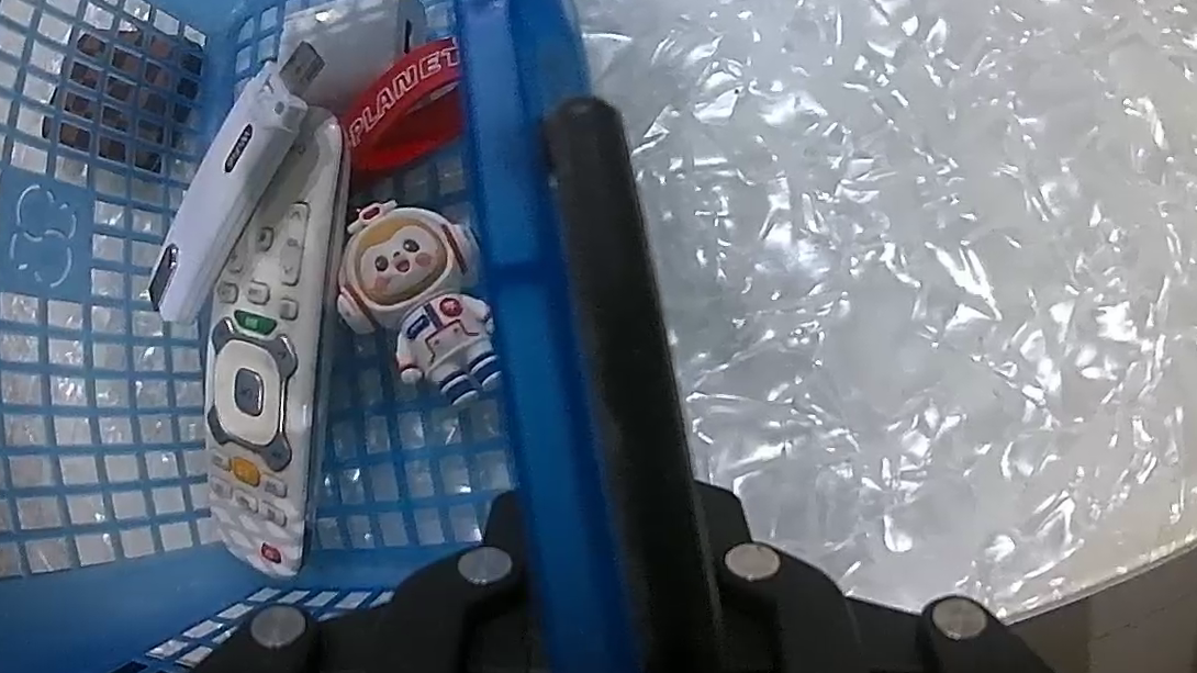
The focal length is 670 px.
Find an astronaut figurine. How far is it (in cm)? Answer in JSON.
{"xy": [417, 296], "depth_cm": 17.4}
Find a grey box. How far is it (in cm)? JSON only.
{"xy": [351, 20], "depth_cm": 19.7}
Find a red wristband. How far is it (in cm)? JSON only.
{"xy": [402, 115], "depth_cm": 18.8}
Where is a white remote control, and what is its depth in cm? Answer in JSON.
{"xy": [266, 356], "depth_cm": 17.6}
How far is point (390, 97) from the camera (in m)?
0.185
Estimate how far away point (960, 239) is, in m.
0.179
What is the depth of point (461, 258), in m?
0.182
